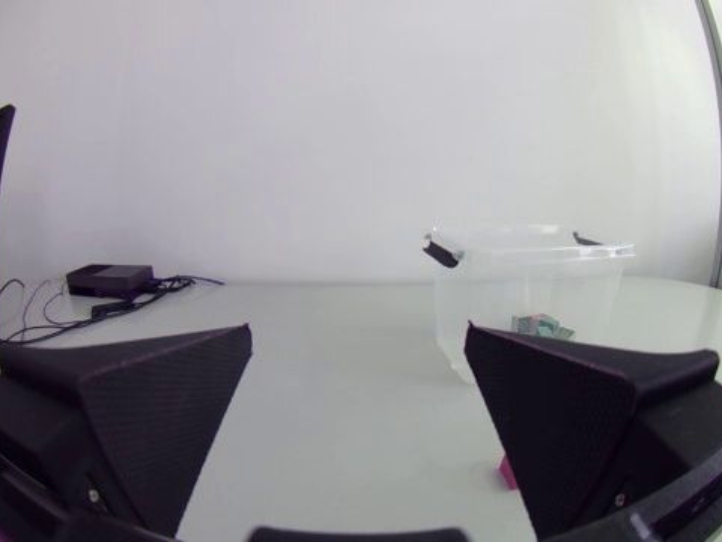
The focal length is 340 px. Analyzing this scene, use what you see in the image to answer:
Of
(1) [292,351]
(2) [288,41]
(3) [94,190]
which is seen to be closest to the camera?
(1) [292,351]

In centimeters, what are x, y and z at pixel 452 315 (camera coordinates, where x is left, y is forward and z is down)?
(-11.9, 43.3, 5.9)

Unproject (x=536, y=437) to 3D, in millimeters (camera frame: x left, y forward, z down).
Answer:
(-44, 71, 43)

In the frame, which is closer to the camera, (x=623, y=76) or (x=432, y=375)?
(x=432, y=375)

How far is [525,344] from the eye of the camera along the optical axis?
0.08 m

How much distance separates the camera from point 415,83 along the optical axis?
2.275 feet

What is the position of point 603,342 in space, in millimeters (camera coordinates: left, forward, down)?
(-409, 463, 129)

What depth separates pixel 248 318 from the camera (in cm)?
61.3

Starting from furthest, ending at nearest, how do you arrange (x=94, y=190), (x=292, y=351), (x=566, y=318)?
1. (x=94, y=190)
2. (x=292, y=351)
3. (x=566, y=318)

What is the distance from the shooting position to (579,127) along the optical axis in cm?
71.8

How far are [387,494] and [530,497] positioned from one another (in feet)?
0.73

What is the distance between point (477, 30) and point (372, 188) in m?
0.49

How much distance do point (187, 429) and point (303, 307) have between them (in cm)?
60.4

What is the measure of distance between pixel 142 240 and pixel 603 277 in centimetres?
100.3

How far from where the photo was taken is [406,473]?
271mm

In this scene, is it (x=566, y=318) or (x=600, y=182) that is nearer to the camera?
(x=566, y=318)

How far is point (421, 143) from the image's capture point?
73.3 cm

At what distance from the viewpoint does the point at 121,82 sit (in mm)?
656

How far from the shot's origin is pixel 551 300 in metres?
0.38

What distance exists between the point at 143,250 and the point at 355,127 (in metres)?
0.64

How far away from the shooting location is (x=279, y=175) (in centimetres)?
74.7

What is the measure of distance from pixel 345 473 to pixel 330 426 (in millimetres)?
70

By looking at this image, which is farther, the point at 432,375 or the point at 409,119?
the point at 409,119
